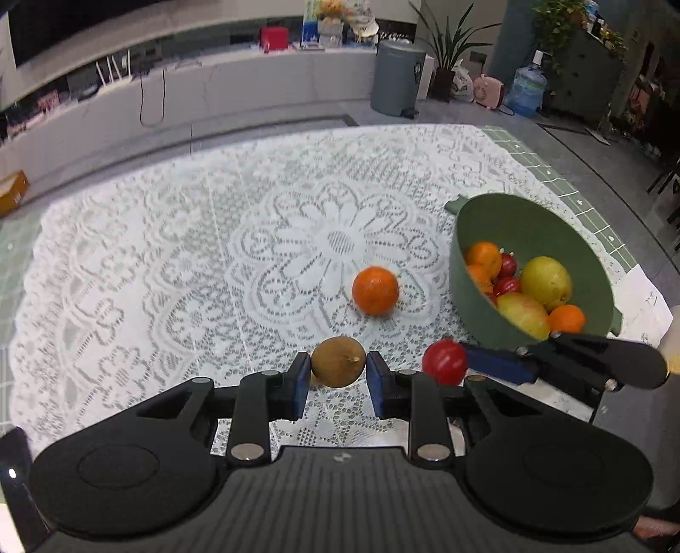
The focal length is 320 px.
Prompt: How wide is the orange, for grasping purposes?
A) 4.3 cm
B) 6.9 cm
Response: A

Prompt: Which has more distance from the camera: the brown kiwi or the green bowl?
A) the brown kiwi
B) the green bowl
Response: B

